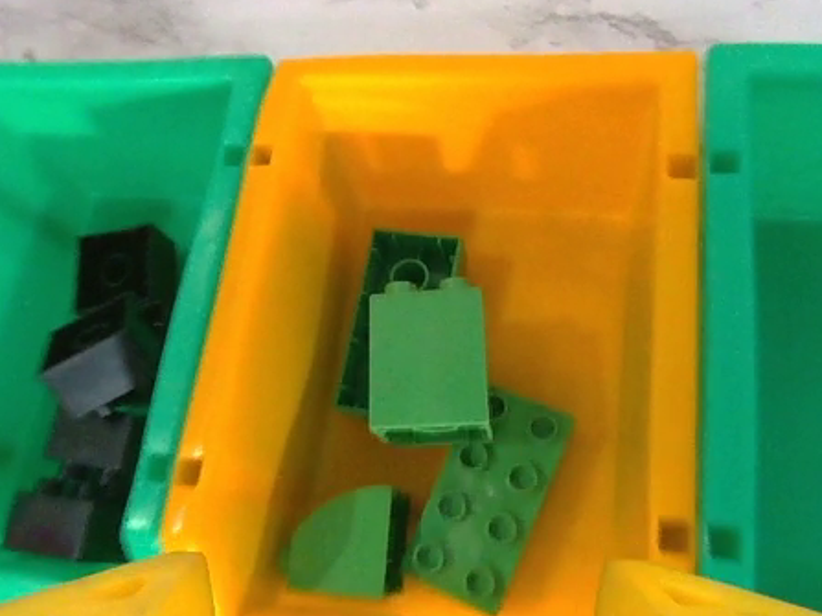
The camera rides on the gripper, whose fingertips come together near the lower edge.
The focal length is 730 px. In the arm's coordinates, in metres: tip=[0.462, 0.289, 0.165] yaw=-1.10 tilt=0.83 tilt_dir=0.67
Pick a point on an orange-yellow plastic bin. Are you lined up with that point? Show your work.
Orange-yellow plastic bin: pixel (558, 162)
Spot straight below the gripper: (498, 598)
Gap right in the picture: about 0.027 m
Gap up in the picture: about 0.129 m
Picture right, in the arm's axes = (cos(yaw), sin(yaw)) = (cos(-1.10), sin(-1.10)) = (0.454, -0.891)
Picture up, in the arm's axes = (-sin(yaw), cos(yaw)) = (0.891, 0.454)
Move = gap right * picture right + gap up * picture up = 0.027 * (0.454, -0.891) + 0.129 * (0.891, 0.454) = (0.127, 0.035) m
Goal = tip + move = (0.462, 0.289) + (0.127, 0.035) = (0.589, 0.324) m
Length of the move = sqrt(0.127^2 + 0.035^2) = 0.132 m
Lined up (within 0.02 m)? 0.132 >= 0.02, so no
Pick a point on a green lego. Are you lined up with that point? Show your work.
Green lego: pixel (477, 524)
Spot straight below the gripper: (498, 598)
Gap right in the picture: about -0.006 m
Gap up in the picture: about 0.020 m
Picture right, in the arm's axes = (cos(yaw), sin(yaw)) = (cos(-1.10), sin(-1.10)) = (0.454, -0.891)
Picture up, in the arm's axes = (-sin(yaw), cos(yaw)) = (0.891, 0.454)
Move = gap right * picture right + gap up * picture up = -0.006 * (0.454, -0.891) + 0.020 * (0.891, 0.454) = (0.015, 0.014) m
Goal = tip + move = (0.462, 0.289) + (0.015, 0.014) = (0.477, 0.303) m
Length of the move = sqrt(0.015^2 + 0.014^2) = 0.021 m
Lined up (within 0.02 m)? 0.021 >= 0.02, so no
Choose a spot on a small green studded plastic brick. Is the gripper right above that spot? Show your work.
Small green studded plastic brick: pixel (427, 341)
Spot straight below the gripper: (498, 598)
Gap right in the picture: about -0.012 m
Gap up in the picture: about 0.064 m
Picture right, in the arm's axes = (cos(yaw), sin(yaw)) = (cos(-1.10), sin(-1.10)) = (0.454, -0.891)
Picture up, in the arm's axes = (-sin(yaw), cos(yaw)) = (0.891, 0.454)
Move = gap right * picture right + gap up * picture up = -0.012 * (0.454, -0.891) + 0.064 * (0.891, 0.454) = (0.052, 0.040) m
Goal = tip + move = (0.462, 0.289) + (0.052, 0.040) = (0.514, 0.329) m
Length of the move = sqrt(0.052^2 + 0.040^2) = 0.066 m
Lined up (within 0.02 m)? 0.066 >= 0.02, so no
